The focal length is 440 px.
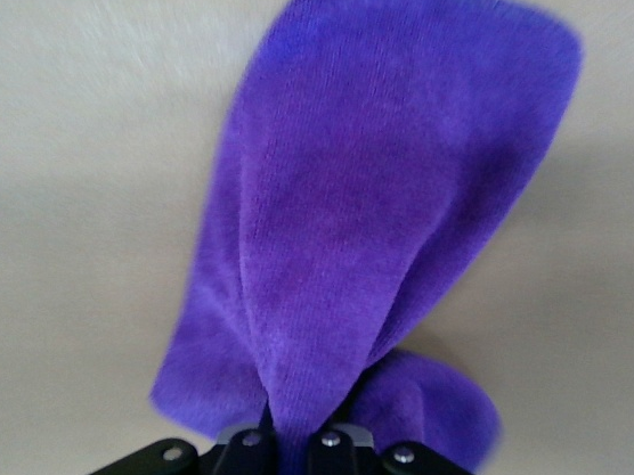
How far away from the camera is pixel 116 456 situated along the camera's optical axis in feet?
0.695

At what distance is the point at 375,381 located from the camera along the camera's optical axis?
0.526 ft

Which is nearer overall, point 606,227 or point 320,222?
point 320,222

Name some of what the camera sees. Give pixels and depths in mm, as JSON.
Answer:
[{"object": "cloth", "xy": [354, 199], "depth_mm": 149}]

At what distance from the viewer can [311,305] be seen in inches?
5.47

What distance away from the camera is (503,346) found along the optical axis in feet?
0.611

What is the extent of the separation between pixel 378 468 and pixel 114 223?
0.136 m

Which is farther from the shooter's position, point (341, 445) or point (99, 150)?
point (99, 150)

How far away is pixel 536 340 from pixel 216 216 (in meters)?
0.143

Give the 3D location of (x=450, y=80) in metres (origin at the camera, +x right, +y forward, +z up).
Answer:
(0.046, 0.151, 0.054)

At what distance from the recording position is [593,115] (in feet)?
0.522

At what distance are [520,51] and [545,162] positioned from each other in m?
0.042

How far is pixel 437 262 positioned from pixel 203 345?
0.310ft

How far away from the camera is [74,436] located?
8.28 inches

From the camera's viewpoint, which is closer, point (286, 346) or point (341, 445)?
point (341, 445)

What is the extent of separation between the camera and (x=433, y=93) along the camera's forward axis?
5.95 inches

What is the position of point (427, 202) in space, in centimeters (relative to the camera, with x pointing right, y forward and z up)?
(3.8, 15.3, 1.2)

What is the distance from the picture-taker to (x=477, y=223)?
158 millimetres
